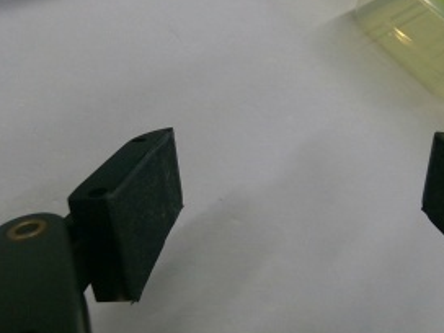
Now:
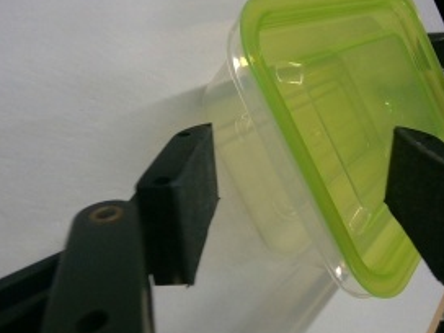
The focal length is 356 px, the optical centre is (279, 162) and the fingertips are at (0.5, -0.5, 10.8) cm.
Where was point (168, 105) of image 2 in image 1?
[325, 28]
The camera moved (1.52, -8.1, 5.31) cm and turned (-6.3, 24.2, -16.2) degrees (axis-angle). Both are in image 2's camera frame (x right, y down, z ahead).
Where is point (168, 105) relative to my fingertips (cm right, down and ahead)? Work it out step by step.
In image 1: (325, 28)
Lens distortion: small
Without the rotation = (325, 28) rotated by (6.3, -24.2, 16.2) degrees = (217, -23)
Shift in y = -23 − 105 = -128 px
Pixels from centre = -23 − 162 = -185 px
Depth = (focal length × move down − pixels from centre × move ahead) / shift = (356 × (-8.1) − (-185) × 5.31) / (-128) = (-2883.6 − (-982.35)) / (-128) = -1901.25 / (-128) = 14.9 cm
Right of the camera = (x − centre x) × depth / focal length = (168 − 279) × 14.9 / 356 = -4.6 cm
Down from the camera = (y − centre y) × depth / focal length = (105 − 162) × 14.9 / 356 = -2.4 cm
From the fingertips = (right, down, depth) − fingertips = (-4.6, -2.4, 14.9) − (0.5, -0.5, 10.8) = (-5.1, -1.9, 4.1) cm
Between the fingers? no
